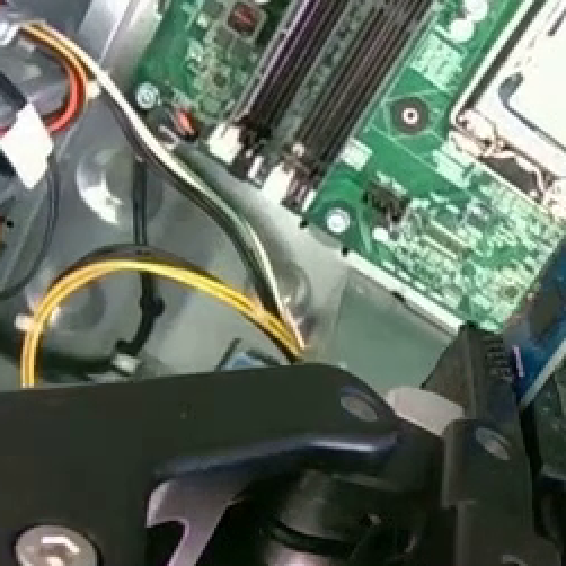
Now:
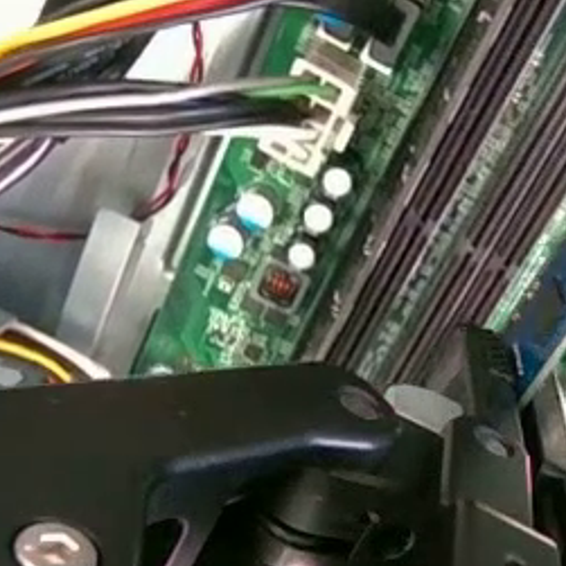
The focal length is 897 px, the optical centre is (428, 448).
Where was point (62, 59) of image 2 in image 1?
out of view
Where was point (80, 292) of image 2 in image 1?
[92, 18]
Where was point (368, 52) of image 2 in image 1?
out of view
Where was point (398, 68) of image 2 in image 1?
out of view
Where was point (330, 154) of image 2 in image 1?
out of view
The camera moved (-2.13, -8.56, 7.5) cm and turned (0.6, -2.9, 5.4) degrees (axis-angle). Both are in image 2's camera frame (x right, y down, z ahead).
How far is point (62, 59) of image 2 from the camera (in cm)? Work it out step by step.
Same point in image 1: out of view, so can't triangulate
Estimated depth ≈ 13.4 cm
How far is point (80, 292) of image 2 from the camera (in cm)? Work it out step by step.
Same point in image 1: (92, 18)
Lens distortion: small
Without the rotation = (92, 18) rotated by (-0.6, 2.9, -5.4) degrees = (107, 68)
Parallax in y = 68 - 292 = -224 px
Pixels from centre = 68 - 448 = -380 px
Depth = (focal length × move down - pixels from centre × move ahead) / parallax = (897 × (-8.56) - (-380) × 7.5) / (-224) = (-7678.32 - (-2850)) / (-224) = -4828.32 / (-224) = 21.6 cm
